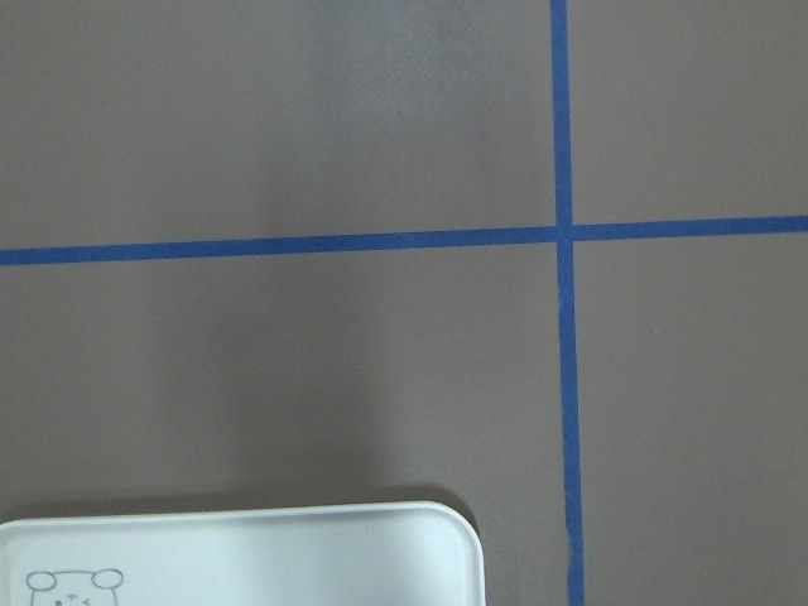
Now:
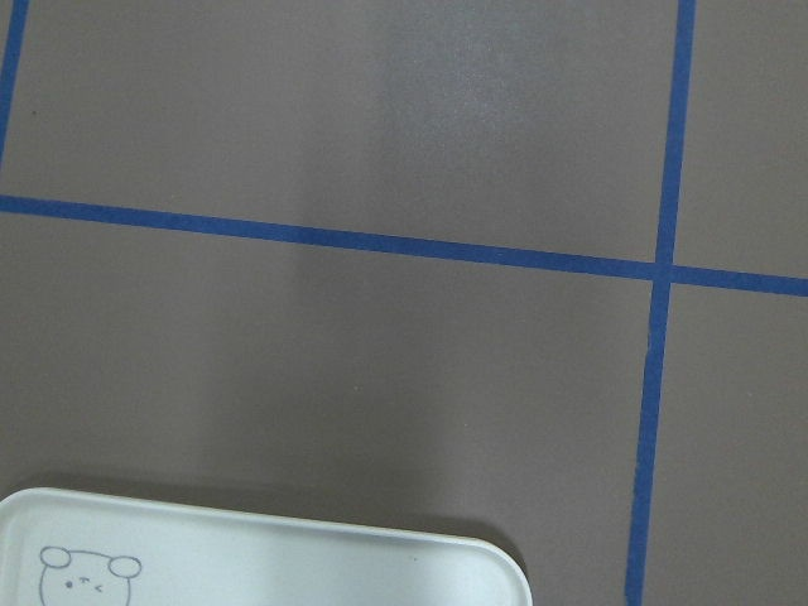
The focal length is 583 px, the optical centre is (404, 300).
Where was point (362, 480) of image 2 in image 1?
[316, 465]
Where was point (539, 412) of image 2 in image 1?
[469, 378]
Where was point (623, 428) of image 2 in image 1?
[546, 381]
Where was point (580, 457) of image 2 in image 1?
[511, 414]
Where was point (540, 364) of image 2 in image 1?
[464, 334]
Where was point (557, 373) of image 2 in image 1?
[480, 340]
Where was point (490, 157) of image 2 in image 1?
[390, 147]
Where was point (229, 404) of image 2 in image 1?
[181, 415]
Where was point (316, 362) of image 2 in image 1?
[256, 364]
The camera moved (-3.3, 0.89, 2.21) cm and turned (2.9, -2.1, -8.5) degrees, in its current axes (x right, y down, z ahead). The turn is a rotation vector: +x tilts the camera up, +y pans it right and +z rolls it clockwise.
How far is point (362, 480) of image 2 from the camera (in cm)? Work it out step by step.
Match in image 1: (316, 465)
Lens distortion: small
Without the rotation = (316, 465) rotated by (-2.9, 2.1, 8.5) degrees = (311, 483)
Parallax in x = 311 − 362 = -51 px
Pixels from centre = 311 − 404 = -93 px
Depth = (focal length × move right − pixels from centre × move ahead) / parallax = (583 × (-3.3) − (-93) × 2.21) / (-51) = (-1923.9 − (-205.53)) / (-51) = -1718.37 / (-51) = 33.7 cm
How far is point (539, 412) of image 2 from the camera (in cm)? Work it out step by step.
Match in image 1: (469, 378)
Lens distortion: small
Without the rotation = (469, 378) rotated by (-2.9, 2.1, 8.5) degrees = (477, 419)
Parallax in x = 477 − 539 = -62 px
Pixels from centre = 477 − 404 = 73 px
Depth = (focal length × move right − pixels from centre × move ahead) / parallax = (583 × (-3.3) − 73 × 2.21) / (-62) = (-1923.9 − 161.33) / (-62) = -2085.23 / (-62) = 33.6 cm
